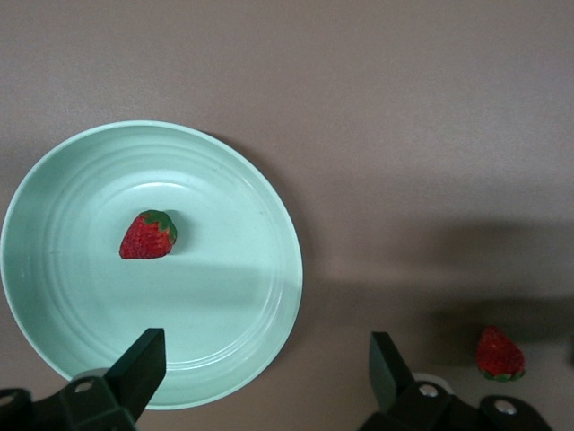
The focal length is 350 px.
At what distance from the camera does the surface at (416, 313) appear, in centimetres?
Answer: Its depth is about 25.9 centimetres.
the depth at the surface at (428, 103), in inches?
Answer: Roughly 9.1 inches.
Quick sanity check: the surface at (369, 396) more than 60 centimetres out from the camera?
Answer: no
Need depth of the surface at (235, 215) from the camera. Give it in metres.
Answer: I'd say 0.241 metres.
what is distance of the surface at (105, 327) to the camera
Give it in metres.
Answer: That's 0.255 metres.
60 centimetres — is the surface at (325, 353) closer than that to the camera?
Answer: yes
